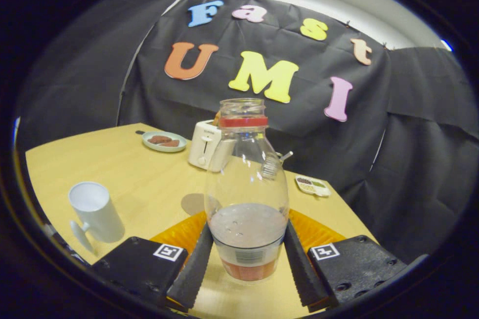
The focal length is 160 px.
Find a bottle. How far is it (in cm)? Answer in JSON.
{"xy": [246, 196], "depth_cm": 9.1}
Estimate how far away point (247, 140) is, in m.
0.095
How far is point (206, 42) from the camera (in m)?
0.776
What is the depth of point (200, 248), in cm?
8.0
